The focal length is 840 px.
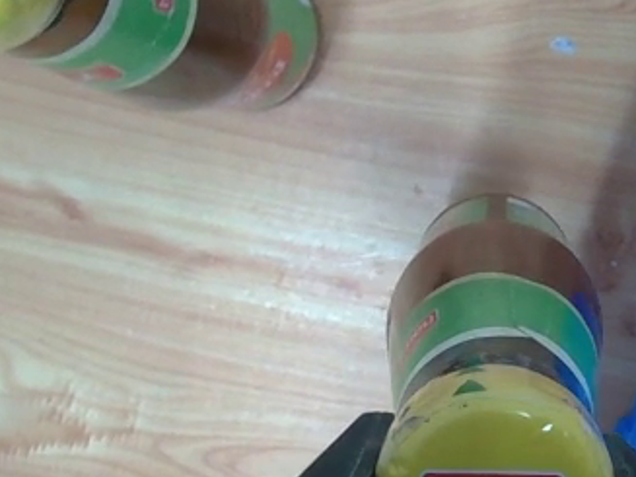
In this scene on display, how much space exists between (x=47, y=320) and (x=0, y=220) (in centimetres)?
4.2

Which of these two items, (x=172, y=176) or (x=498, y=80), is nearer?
(x=498, y=80)

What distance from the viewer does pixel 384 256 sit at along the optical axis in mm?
334

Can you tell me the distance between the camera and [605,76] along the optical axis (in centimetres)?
30.6

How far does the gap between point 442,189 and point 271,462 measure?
135mm

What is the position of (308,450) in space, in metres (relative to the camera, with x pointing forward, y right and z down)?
(0.353, -0.004, 0.089)

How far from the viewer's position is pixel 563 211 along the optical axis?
0.318m

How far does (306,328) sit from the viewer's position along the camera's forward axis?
34.4 centimetres

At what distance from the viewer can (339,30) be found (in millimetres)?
324

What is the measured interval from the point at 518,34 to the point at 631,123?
2.11 inches

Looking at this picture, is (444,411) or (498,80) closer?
(444,411)

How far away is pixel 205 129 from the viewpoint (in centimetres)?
34.0

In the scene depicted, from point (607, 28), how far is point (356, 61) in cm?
9.4

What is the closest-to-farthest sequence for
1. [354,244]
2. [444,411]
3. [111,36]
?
[444,411] < [111,36] < [354,244]

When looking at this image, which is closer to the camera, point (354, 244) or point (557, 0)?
point (557, 0)

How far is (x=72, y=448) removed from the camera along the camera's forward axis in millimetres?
372

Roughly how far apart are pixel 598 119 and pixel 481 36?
0.175ft

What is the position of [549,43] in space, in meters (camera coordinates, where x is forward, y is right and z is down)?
(0.309, 0.086, -0.072)

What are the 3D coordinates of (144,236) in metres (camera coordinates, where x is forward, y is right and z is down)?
(0.351, -0.065, 0.000)

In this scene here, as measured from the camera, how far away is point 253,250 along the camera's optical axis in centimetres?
34.4

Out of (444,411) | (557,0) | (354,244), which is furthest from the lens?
(354,244)

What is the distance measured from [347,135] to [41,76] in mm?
116

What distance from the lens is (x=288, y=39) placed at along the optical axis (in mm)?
271
